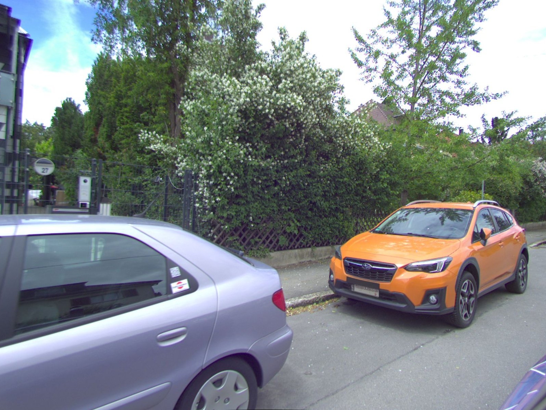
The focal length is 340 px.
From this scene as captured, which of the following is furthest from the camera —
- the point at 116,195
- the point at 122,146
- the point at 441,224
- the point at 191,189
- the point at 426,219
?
the point at 122,146

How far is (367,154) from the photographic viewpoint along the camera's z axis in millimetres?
8778

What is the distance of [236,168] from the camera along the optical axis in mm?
6214

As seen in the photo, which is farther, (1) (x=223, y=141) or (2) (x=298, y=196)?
(2) (x=298, y=196)

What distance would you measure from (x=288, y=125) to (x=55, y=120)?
62.8ft

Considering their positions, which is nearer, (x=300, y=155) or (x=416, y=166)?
(x=300, y=155)

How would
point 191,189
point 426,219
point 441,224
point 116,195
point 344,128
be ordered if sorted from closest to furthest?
point 191,189, point 426,219, point 441,224, point 344,128, point 116,195

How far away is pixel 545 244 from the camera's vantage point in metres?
13.9

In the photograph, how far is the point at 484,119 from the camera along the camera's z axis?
40.5 feet

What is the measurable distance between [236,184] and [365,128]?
467 centimetres

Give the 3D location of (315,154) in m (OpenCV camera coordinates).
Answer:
(0.96, -1.09, 7.57)

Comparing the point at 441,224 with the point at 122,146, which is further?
the point at 122,146

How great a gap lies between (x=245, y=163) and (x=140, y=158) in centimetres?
430

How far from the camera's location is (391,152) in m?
9.61

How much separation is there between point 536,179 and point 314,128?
16.7m

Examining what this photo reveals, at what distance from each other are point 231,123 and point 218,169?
33.4 inches

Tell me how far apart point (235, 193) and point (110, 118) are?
7004 mm

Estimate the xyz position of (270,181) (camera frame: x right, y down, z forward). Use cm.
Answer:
(-5, -46, 681)

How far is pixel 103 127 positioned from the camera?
11596mm

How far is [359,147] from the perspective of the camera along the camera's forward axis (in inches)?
324

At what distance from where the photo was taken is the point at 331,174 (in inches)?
311

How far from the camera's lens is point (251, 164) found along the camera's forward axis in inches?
250

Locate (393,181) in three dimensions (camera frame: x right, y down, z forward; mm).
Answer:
(3367, -616, 9494)
